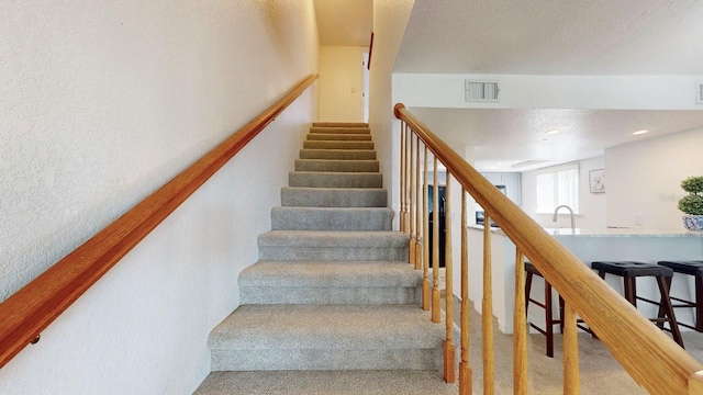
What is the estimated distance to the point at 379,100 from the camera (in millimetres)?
2738

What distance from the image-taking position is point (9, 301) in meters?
0.45

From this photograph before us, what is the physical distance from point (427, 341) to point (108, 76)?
1.38 m

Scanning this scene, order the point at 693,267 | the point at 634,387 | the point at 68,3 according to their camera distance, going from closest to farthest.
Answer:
the point at 68,3
the point at 634,387
the point at 693,267

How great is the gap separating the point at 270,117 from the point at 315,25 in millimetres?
3789

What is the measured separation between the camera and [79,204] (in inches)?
24.2

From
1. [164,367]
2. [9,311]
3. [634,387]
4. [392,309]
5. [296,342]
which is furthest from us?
[634,387]

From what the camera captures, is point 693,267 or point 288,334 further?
point 693,267

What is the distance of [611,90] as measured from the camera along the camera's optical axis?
2119 mm

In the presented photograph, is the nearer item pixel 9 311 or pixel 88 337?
pixel 9 311

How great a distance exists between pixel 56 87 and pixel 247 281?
112 cm

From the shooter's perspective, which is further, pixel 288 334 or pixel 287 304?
pixel 287 304

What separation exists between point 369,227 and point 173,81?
59.3 inches

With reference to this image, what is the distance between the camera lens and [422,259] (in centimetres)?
164

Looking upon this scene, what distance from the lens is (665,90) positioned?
2.12m

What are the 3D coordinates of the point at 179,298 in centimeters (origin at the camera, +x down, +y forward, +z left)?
(35, 98, 60)

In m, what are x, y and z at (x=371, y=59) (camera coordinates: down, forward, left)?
(-1.65, 3.36, -0.24)

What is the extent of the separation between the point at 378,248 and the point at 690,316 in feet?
10.9

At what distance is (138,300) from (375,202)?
70.7 inches

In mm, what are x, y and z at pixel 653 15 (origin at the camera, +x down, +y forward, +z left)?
(-903, 1398, -1498)

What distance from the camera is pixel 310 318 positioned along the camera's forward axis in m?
1.31

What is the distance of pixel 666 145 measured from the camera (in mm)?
3182

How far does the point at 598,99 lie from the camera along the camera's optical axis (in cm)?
212
